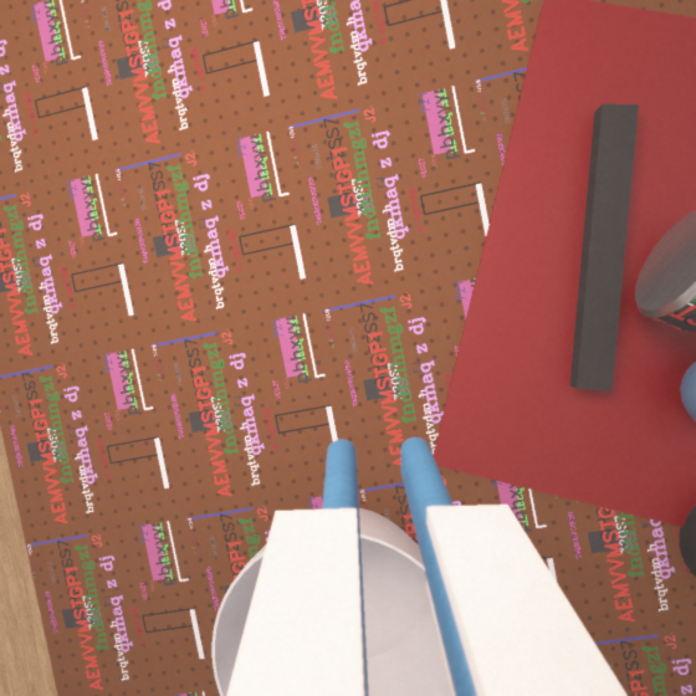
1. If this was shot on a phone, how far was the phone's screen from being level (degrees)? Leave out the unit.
5
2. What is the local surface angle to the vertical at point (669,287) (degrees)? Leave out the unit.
0
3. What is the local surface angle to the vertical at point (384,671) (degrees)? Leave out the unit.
18
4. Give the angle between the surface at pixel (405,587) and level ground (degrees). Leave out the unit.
0
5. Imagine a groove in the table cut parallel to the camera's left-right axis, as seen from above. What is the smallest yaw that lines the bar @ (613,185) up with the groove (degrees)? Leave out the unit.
86
